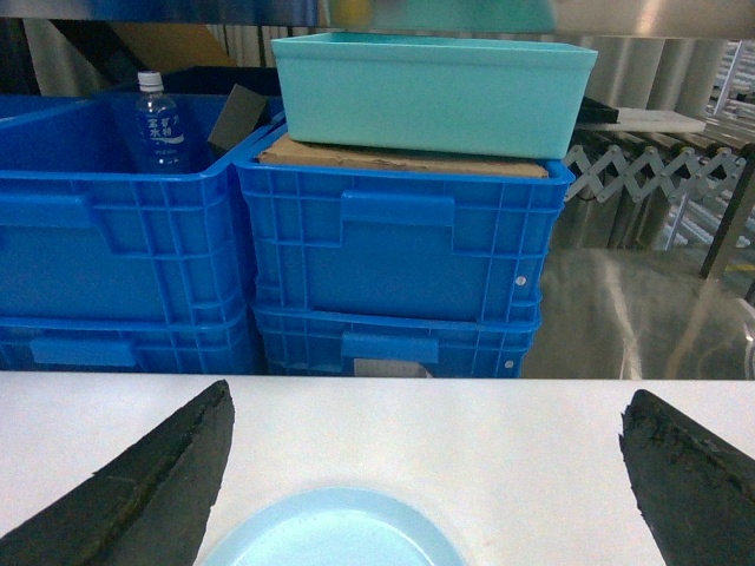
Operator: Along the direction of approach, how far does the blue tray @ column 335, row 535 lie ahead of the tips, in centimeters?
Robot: approx. 13.2 centimeters
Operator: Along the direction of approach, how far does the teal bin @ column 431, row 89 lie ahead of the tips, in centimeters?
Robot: approx. 43.0 centimeters
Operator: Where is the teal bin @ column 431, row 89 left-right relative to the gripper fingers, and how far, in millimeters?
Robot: 28 millimeters right
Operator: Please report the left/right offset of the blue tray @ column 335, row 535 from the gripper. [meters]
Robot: 0.048 meters left
